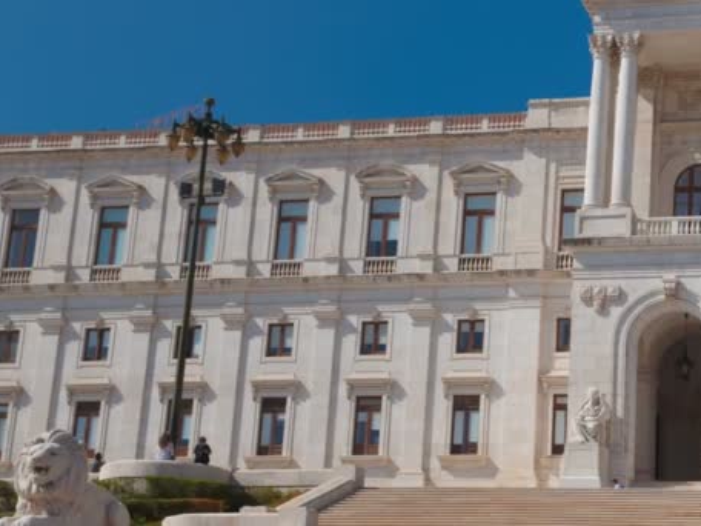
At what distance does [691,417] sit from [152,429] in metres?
17.0

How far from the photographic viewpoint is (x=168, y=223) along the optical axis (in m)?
62.4

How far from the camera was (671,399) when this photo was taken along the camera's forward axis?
183 feet

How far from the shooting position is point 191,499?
41.3 meters

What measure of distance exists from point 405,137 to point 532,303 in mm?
7260

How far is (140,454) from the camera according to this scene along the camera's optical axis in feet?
195

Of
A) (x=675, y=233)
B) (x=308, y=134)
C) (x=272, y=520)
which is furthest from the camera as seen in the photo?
(x=308, y=134)

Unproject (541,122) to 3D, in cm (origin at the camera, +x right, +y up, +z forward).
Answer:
(611, 449, 5965)

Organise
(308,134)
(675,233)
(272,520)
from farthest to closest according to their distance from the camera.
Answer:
(308,134) > (675,233) > (272,520)

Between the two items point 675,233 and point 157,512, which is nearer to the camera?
point 157,512

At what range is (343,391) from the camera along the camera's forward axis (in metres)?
58.5

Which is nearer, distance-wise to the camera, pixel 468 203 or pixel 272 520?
pixel 272 520

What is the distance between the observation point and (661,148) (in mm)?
57446

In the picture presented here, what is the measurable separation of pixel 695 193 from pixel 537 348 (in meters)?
6.78

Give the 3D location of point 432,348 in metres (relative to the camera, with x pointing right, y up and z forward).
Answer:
(2.56, -2.66, 58.26)

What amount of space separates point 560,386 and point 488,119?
9497 millimetres

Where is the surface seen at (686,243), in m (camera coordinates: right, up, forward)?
(9.23, 0.53, 51.41)

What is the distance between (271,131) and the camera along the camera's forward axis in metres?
62.4

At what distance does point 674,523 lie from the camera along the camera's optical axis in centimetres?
3806

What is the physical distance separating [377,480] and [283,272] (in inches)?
310

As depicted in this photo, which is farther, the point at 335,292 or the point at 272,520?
the point at 335,292

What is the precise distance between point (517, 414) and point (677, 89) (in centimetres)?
1110

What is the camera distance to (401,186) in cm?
6060
